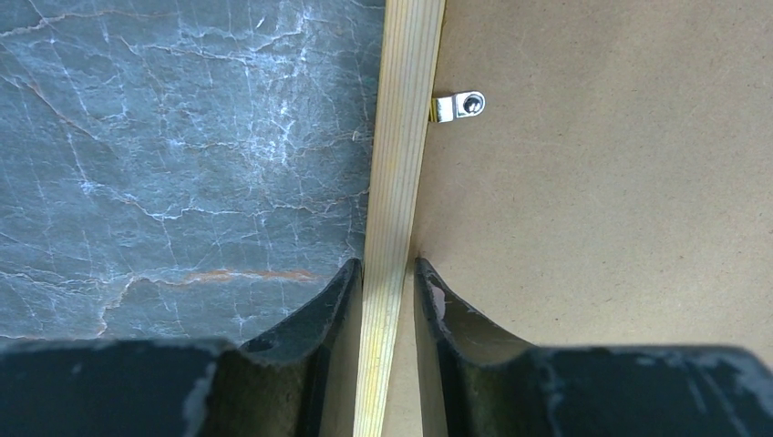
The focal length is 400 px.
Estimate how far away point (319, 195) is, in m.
0.147
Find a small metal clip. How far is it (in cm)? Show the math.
Position in the image: (462, 105)
Endpoints: (430, 111), (484, 101)
Size in the image = sqrt((484 - 430)^2 + (111 - 101)^2) = 55 px
Actual size: about 1.8 cm
Distance = focal length * actual size / size in the image = 400 * 1.8 / 55 = 13.1 cm
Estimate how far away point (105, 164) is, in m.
0.138
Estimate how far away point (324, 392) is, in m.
0.061
